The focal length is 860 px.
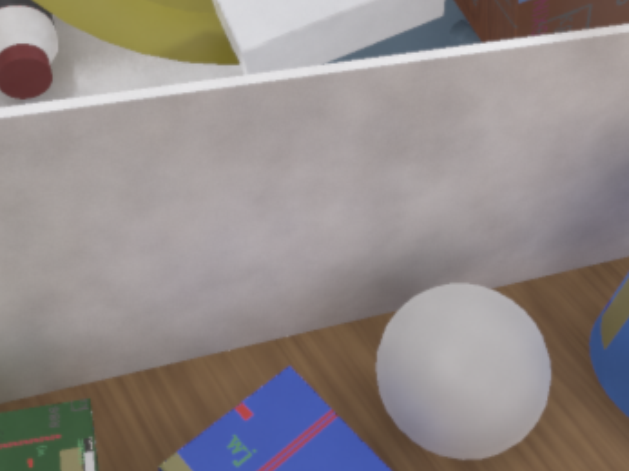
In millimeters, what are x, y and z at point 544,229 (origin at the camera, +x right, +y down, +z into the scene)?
(113, -4, 424)

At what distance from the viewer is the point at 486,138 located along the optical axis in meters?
0.35

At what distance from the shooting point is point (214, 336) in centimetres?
39.7

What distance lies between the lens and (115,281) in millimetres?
338

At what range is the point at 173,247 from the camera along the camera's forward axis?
0.33 meters

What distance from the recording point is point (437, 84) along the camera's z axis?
310mm

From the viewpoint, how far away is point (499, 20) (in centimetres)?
36.2

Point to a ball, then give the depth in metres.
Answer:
(463,372), 0.342 metres

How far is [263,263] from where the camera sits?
14.32 inches

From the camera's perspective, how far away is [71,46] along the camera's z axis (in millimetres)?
525
